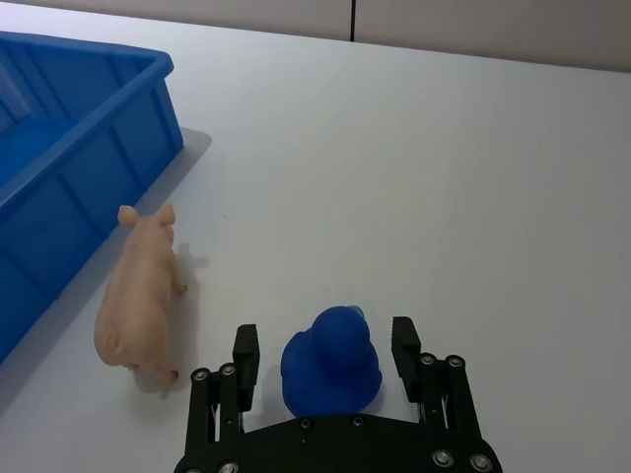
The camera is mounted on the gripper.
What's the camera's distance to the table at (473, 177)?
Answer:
28.5 centimeters
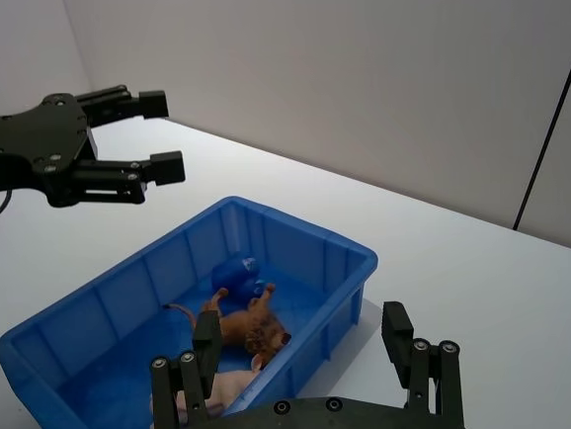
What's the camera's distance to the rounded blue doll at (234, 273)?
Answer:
38.3 centimeters
